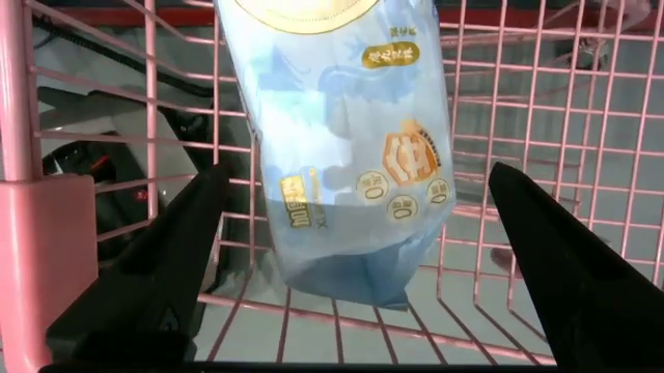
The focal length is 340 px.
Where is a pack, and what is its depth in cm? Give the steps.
Position in the image: (353, 155)
Endpoints: (260, 160), (450, 140)
Size in the image = √((450 - 260)² + (160 - 140)²) = 191 px
Physical size ≈ 6.9 cm
Depth = focal length × physical size / size in the image = 340 × 6.9 / 191 = 12.3 cm
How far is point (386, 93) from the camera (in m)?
0.116
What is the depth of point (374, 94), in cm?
11.5
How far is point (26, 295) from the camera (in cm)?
12.2
